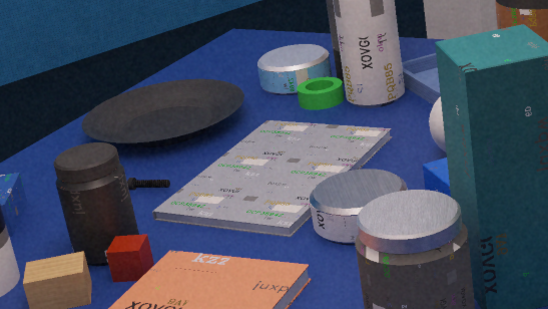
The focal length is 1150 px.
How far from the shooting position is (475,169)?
790mm

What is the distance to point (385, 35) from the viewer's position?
3.998 feet

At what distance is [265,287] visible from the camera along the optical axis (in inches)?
35.56

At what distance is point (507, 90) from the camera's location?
771 millimetres

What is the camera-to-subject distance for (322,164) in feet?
3.655

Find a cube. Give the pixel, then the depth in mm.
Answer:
(129,258), 968 mm

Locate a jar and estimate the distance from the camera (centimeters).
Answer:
(368, 35), 121.4 centimeters

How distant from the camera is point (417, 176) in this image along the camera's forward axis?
107.9 centimetres

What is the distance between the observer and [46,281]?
939 millimetres

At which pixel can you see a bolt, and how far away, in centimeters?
(147, 184), 114.2 centimeters

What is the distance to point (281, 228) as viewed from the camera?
100.9 cm
